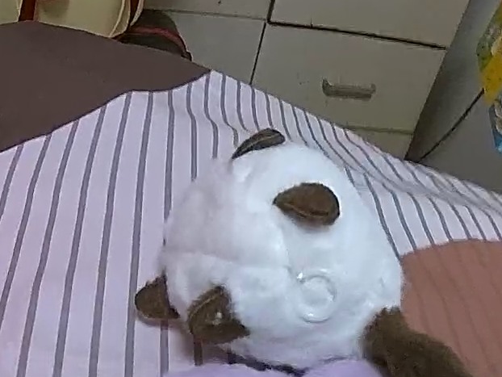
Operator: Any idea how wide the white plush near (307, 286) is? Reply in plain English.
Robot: Around 70 millimetres across.
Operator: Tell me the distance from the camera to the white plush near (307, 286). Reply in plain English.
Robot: Looks like 169 millimetres.
